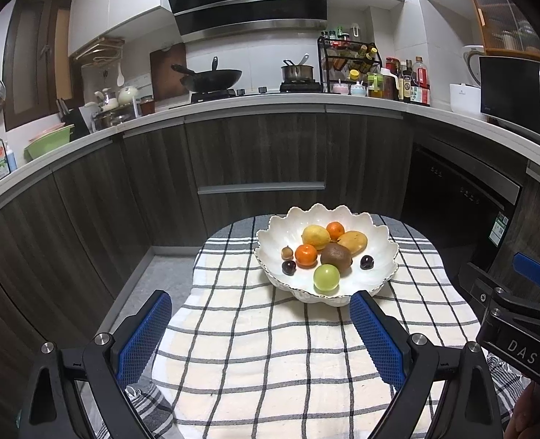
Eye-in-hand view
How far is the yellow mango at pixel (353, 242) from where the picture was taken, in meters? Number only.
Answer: 0.460
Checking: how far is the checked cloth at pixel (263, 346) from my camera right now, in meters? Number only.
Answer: 0.309
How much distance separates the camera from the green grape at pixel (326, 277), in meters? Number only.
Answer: 0.373
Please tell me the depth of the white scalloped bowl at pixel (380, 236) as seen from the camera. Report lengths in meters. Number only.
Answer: 0.450
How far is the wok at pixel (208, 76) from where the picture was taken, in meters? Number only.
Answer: 0.898
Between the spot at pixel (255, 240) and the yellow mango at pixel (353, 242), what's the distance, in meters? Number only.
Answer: 0.235
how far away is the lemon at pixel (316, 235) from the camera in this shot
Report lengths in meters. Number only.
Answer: 0.467
